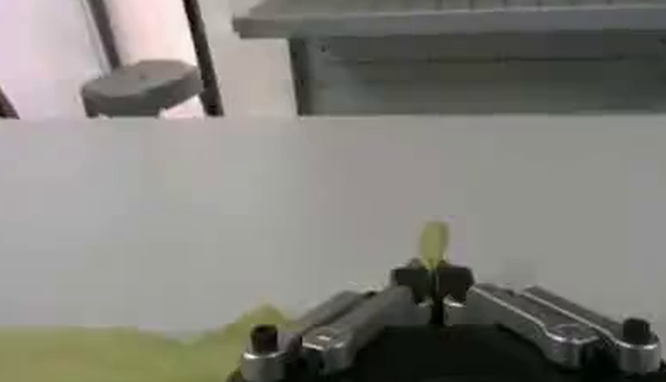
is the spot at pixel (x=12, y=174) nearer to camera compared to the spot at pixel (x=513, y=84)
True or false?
true
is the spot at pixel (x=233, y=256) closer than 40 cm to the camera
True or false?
true
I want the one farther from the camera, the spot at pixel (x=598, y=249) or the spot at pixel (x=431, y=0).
spot at pixel (x=431, y=0)
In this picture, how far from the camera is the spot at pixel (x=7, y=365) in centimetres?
26.8
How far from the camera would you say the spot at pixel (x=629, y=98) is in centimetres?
120.4
